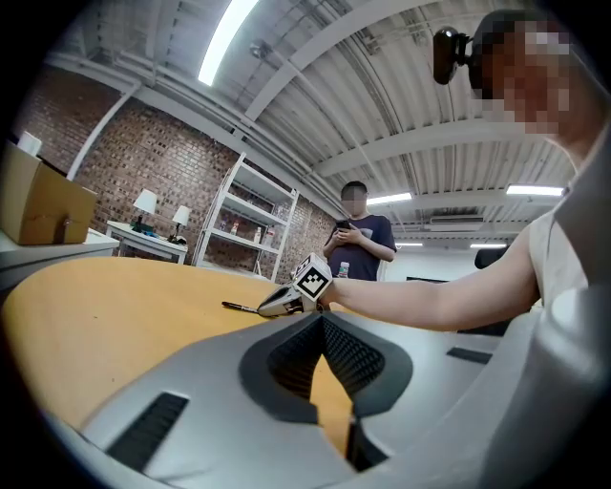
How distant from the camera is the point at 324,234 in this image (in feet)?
11.209

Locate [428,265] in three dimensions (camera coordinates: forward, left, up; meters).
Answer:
(4.115, -3.790, -0.893)

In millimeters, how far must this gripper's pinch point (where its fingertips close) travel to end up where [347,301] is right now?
246

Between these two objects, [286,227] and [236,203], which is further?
[286,227]

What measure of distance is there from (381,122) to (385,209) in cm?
215.0

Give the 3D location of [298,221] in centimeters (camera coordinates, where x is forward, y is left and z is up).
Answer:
(286.8, 34.1, 37.2)

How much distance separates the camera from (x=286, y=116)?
1.771m

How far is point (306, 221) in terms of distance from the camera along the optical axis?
303.1 cm

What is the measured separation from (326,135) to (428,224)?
3.442 metres

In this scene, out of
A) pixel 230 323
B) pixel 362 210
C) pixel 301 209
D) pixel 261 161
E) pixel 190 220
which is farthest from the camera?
pixel 301 209

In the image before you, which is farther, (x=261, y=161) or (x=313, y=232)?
(x=313, y=232)

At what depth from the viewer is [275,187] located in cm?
185.5

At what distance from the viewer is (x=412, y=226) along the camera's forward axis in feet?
12.664

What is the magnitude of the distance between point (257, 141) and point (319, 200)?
179.4 cm

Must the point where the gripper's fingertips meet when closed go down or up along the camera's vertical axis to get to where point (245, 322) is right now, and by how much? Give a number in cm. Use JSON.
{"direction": "down", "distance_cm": 11.9}

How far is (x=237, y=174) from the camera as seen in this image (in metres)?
1.693

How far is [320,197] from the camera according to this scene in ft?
10.851

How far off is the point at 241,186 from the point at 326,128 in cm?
157.5

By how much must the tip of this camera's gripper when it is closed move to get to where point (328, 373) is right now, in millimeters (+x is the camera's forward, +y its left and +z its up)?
(52, -11, -138)

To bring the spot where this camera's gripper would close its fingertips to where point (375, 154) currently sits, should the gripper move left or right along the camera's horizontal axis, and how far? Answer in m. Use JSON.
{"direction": "right", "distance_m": 0.875}

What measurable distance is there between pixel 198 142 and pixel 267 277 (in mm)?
2357

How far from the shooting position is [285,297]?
31.9 centimetres

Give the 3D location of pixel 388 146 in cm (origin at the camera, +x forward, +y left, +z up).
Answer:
(171.8, -102.7, 131.9)

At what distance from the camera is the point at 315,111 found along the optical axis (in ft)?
5.373

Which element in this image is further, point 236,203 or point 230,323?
point 236,203

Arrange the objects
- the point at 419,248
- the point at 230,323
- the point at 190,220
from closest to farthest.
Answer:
the point at 230,323, the point at 190,220, the point at 419,248

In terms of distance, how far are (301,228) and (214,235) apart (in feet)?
5.264
